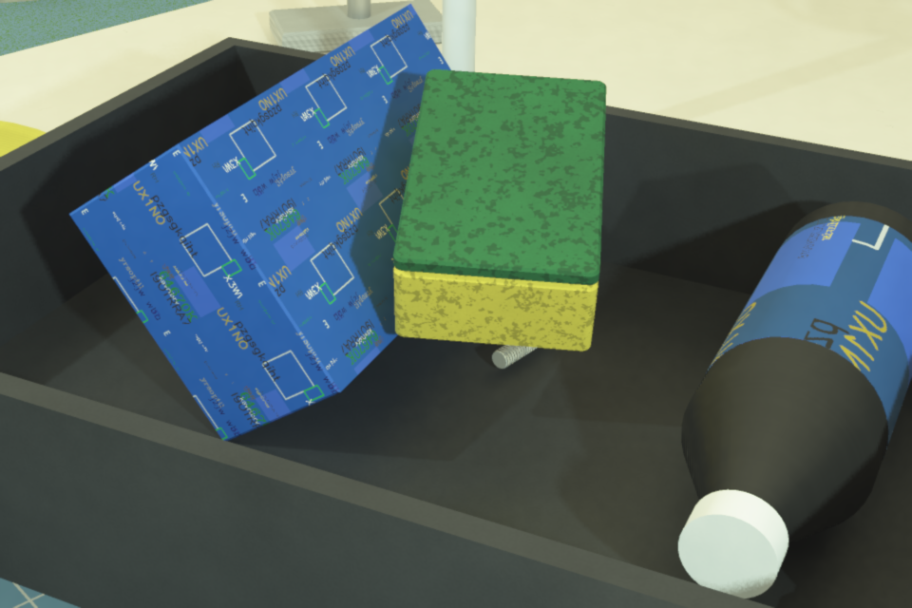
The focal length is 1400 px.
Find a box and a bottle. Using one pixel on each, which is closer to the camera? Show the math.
Box: pixel (275, 231), depth ≈ 48.4 cm
Bottle: pixel (800, 396), depth ≈ 44.0 cm
Depths: 44.0 < 48.4
Closer: bottle
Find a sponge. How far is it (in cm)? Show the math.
Pixel: (503, 211)
Edge pixels: (403, 202), (602, 216)
Apparent size = √((602 − 403)² + (216 − 202)²) = 199 px
Actual size ≈ 6.9 cm
Distance from the camera = focal length × actual size ÷ apparent size = 1400 × 6.9 ÷ 199 = 48.5 cm
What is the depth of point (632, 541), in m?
0.47
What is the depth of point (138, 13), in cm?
304.8
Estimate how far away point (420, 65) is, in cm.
58.7
